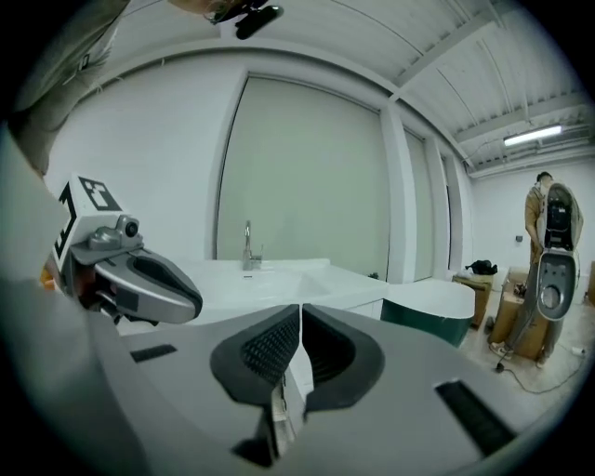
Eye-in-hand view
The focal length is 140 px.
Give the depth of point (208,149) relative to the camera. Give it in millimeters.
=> That's 689 mm.
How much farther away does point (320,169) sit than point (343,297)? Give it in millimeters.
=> Point (320,169) is 664 mm farther back.
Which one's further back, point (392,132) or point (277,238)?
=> It's point (392,132).
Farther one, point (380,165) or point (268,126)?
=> Point (380,165) sits farther back.
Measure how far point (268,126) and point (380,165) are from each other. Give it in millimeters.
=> The distance is about 1141 mm.
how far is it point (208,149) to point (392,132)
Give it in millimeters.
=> Roughly 1748 mm in a straight line.
